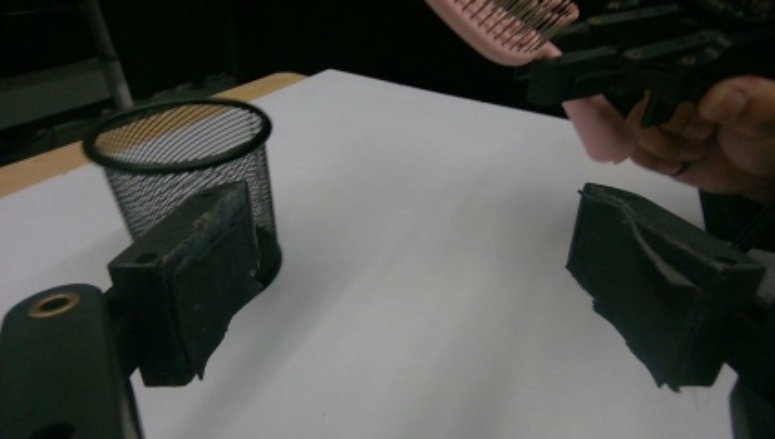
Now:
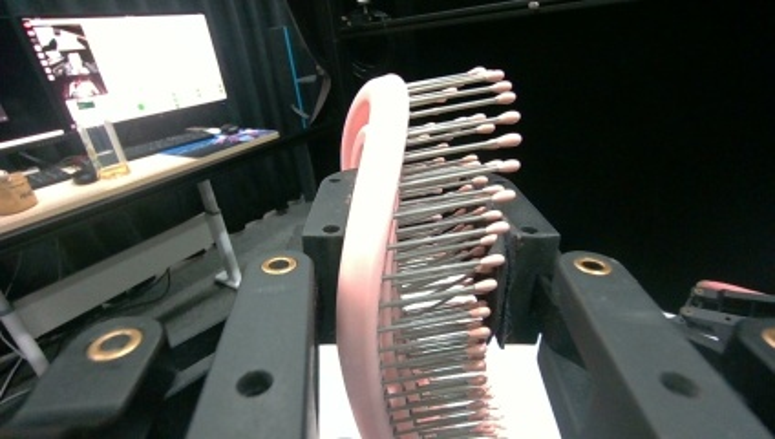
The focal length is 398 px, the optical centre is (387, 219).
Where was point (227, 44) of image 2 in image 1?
out of view
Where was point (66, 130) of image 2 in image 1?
out of view
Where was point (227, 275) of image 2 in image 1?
hidden
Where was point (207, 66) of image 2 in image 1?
out of view
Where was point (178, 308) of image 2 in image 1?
hidden
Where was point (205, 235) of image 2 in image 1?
[99, 85]
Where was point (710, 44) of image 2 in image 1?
out of view
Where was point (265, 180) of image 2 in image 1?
[179, 43]
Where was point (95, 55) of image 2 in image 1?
out of view
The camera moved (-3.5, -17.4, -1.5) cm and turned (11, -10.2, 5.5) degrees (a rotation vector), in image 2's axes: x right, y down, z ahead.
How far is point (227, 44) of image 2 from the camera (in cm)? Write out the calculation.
Match in image 1: out of view, so can't triangulate
Estimated depth ~ 218.7 cm
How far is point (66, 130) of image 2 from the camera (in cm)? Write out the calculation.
Match in image 1: out of view, so can't triangulate
Estimated depth ~ 128.6 cm
